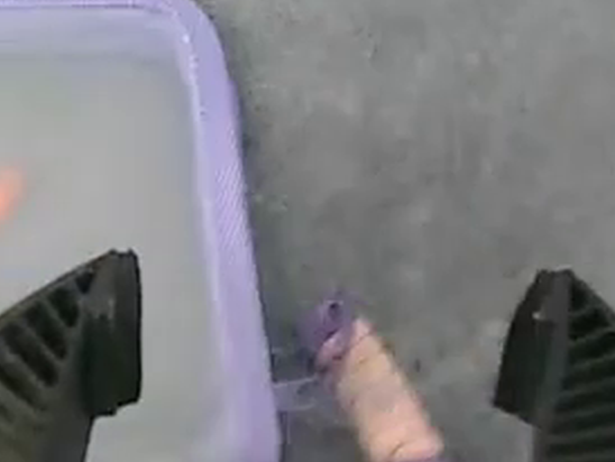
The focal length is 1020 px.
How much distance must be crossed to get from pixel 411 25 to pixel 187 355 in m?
0.114

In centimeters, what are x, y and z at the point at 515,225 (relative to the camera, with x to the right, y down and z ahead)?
(5.5, -0.2, 28.0)

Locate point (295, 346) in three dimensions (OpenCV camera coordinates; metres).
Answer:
(-0.003, 0.029, 0.259)

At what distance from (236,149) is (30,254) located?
0.058 meters

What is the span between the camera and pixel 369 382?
0.250 meters

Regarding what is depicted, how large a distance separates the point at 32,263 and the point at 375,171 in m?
0.093

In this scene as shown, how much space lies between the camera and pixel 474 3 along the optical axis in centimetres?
29.7

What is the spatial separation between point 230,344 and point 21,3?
0.108 m

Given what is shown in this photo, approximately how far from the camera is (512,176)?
28.4cm

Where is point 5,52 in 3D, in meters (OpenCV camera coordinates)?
(-0.081, -0.047, 0.263)

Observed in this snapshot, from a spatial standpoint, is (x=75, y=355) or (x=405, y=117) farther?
(x=405, y=117)

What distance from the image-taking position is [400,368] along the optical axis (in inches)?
10.35

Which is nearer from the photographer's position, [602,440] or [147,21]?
[602,440]

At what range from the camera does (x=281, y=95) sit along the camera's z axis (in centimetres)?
27.6

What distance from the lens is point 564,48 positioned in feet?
0.981

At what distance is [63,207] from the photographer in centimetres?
25.5

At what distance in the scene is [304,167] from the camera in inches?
10.70

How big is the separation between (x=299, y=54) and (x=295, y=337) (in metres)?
0.078

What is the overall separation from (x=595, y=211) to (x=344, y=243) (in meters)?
0.071

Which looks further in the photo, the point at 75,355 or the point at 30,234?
the point at 30,234

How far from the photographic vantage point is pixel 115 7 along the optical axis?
0.875 ft
